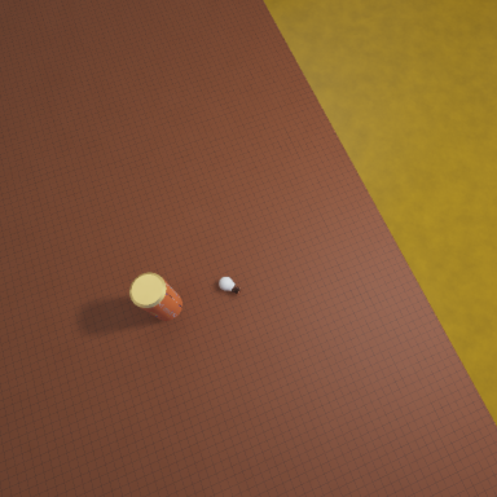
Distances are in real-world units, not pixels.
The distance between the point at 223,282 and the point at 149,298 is 153 mm.
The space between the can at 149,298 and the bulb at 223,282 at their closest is 71 mm.
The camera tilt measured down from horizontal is 71°.
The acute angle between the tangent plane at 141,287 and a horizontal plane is 1°.
